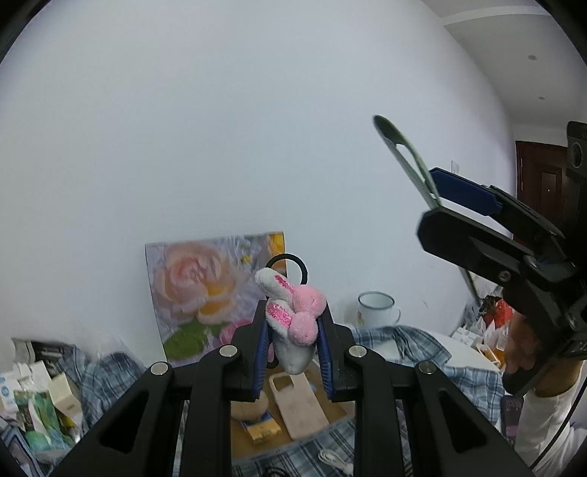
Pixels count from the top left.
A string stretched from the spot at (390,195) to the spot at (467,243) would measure 69.4 cm.
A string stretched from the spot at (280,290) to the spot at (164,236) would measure 39.9 cm.
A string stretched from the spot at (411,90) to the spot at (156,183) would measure 91.1 cm.
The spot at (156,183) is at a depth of 38.6 cm.
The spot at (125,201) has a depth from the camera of 36.0 cm.
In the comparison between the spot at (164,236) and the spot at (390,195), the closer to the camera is the spot at (164,236).
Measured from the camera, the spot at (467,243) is 6.6 cm away.
